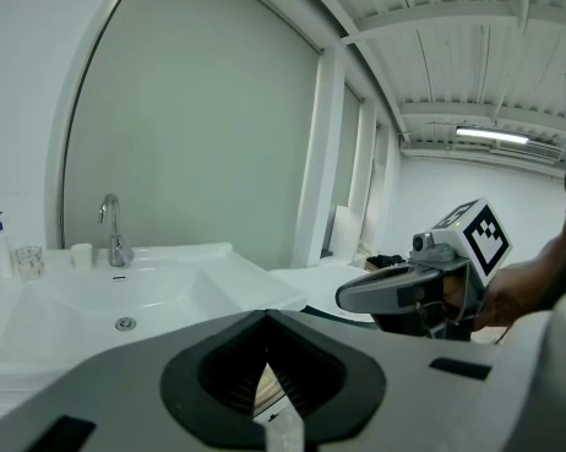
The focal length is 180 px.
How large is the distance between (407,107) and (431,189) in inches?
75.43

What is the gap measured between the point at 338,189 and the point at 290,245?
1.00m

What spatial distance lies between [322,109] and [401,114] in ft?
7.04

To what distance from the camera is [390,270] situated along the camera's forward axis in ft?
0.71

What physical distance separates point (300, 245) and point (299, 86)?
4.464 ft

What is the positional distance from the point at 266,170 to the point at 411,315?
1178 mm

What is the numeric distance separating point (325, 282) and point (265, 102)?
1.33 meters

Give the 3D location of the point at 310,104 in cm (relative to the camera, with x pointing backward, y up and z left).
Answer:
(-145.0, 106.6, -26.6)

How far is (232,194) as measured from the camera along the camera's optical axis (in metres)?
1.06

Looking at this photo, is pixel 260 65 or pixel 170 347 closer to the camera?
pixel 170 347

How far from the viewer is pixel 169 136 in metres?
0.71

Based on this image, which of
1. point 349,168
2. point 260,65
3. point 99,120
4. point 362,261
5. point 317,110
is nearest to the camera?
point 99,120

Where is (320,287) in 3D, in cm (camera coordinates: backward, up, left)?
(-122.9, -41.5, -25.7)

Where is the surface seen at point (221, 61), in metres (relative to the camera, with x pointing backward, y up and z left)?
(-0.781, 0.927, 0.324)

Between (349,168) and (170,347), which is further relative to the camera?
(349,168)

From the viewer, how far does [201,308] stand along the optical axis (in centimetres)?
58.9

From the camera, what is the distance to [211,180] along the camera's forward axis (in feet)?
3.06

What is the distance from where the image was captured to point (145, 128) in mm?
617

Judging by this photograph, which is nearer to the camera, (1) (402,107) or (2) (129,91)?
(2) (129,91)

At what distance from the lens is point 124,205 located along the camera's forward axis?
2.062 feet

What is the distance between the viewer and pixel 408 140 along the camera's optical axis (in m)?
3.50

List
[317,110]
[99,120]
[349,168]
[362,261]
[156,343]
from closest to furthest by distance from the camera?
1. [156,343]
2. [99,120]
3. [317,110]
4. [349,168]
5. [362,261]

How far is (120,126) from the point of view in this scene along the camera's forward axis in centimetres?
53.7
